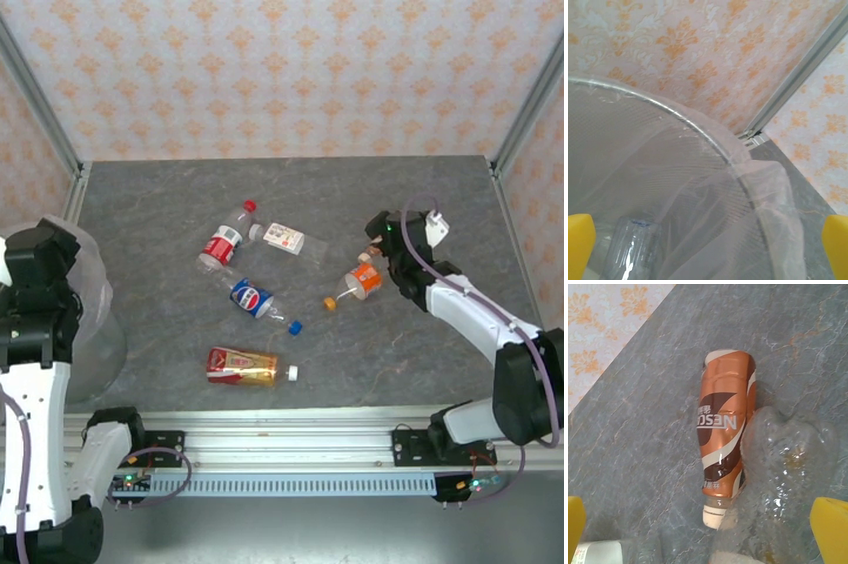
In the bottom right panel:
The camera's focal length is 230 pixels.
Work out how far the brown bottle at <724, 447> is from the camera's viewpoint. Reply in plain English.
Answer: It's about 20.2 cm away.
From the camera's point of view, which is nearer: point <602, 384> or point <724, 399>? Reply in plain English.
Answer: That's point <724, 399>.
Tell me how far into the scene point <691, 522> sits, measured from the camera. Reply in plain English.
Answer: Around 24.9 cm.
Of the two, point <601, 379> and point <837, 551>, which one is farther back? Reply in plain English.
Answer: Point <601, 379> is farther.
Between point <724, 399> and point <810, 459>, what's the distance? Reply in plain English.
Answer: 8.4 cm or so.
